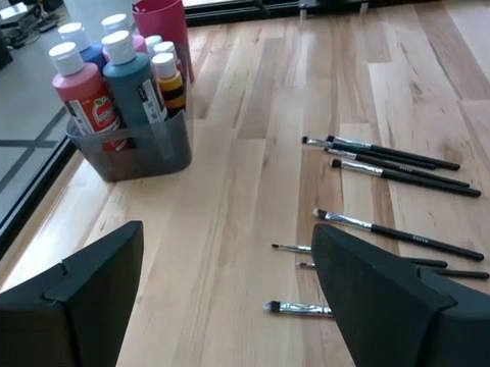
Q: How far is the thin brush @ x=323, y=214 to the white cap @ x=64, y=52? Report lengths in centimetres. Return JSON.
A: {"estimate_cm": 30}
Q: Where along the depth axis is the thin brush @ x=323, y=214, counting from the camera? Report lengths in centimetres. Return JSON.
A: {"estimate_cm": 33}
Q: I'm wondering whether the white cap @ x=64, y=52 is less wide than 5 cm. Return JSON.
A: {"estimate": true}
